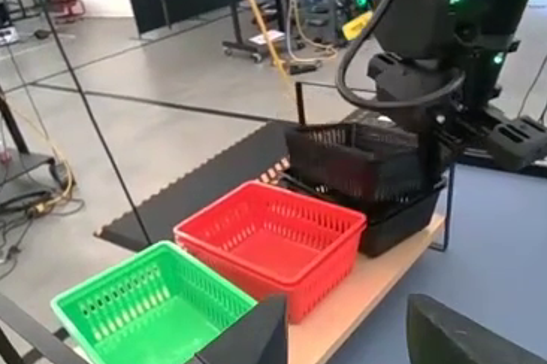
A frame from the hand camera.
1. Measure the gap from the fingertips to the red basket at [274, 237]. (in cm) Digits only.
41.4
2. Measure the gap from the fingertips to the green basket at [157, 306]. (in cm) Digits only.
37.5
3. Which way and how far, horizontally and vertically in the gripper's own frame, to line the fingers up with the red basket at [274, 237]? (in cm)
left: 4.5; down: 13.0
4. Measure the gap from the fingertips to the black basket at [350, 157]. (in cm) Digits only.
35.0
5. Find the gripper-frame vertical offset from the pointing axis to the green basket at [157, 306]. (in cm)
down: 16.5
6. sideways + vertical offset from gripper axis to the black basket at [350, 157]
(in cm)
right: 3.0; down: 3.4
